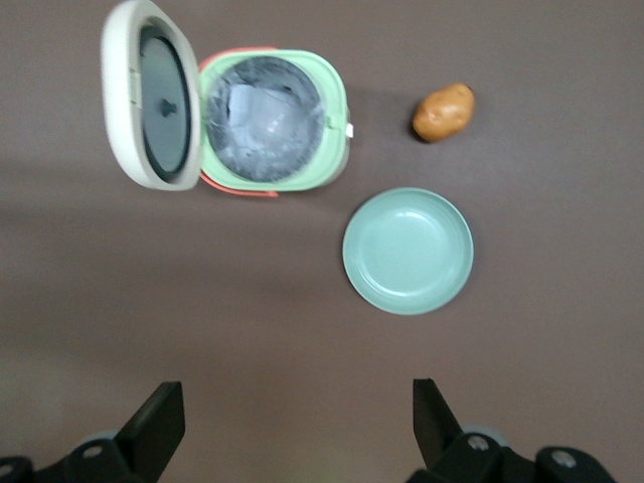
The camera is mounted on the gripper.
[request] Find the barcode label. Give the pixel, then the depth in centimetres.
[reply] The camera can't see the barcode label from here.
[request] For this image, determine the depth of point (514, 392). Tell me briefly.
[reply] Somewhere near 63.1cm.
